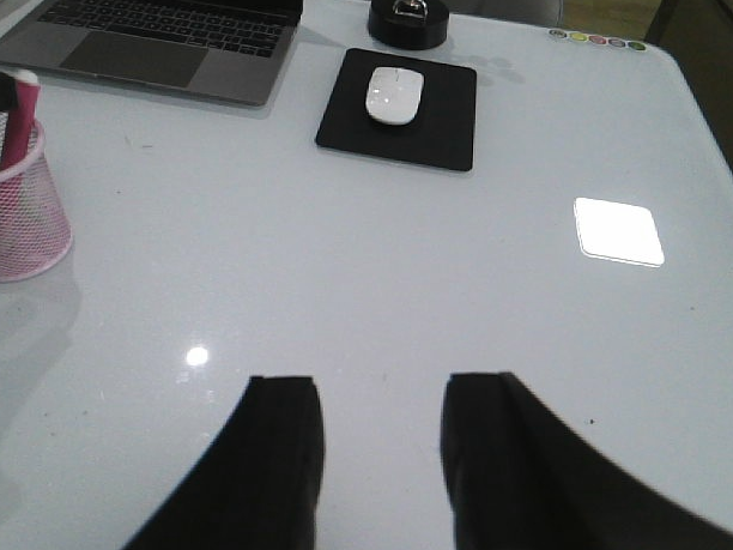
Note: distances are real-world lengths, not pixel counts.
The Euclidean distance from point [146, 443] to point [405, 521] measures 7 inches.
Of point [146, 443] and point [617, 161], the lower depth value goes to point [146, 443].
The direct distance between point [617, 161] and point [346, 521] works out to 19 inches.
In this image, the depth of point [346, 521] is roughly 14 inches.
The additional distance from the camera to point [541, 425], beyond point [598, 538], is 1 inch.
